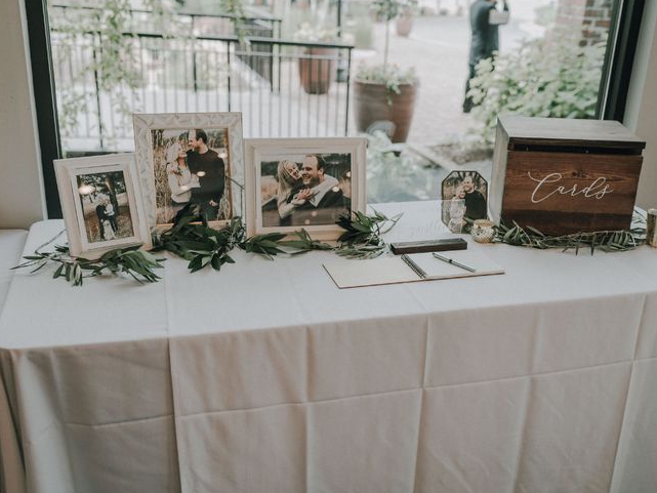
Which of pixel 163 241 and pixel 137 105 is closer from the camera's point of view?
pixel 163 241

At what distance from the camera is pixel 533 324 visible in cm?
148

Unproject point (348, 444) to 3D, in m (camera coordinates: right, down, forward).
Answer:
(0.04, 0.43, 1.47)

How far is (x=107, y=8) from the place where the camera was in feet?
6.64

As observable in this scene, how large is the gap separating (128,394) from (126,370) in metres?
0.05

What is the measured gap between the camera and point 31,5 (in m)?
1.76

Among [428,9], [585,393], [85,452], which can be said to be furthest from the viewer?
[428,9]

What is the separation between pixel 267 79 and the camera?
2372 millimetres

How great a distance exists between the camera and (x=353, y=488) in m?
1.51

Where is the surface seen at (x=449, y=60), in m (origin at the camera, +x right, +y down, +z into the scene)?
(0.41, -0.63, 2.31)

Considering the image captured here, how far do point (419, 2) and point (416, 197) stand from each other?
0.67m

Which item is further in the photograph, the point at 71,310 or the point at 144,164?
the point at 144,164

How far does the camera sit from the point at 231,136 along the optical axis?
1696 mm

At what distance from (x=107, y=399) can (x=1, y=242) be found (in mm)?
662

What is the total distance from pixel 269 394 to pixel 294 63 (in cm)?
131

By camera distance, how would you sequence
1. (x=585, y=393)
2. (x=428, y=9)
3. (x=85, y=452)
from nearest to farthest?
(x=85, y=452) < (x=585, y=393) < (x=428, y=9)

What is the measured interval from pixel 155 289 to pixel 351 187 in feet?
1.88

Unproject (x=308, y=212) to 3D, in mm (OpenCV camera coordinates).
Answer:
(-52, -86, 1733)

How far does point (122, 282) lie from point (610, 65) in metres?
1.77

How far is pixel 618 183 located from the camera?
178 cm

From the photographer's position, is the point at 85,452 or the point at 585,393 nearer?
the point at 85,452

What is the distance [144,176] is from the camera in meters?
1.65

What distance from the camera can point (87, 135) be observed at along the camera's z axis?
212cm
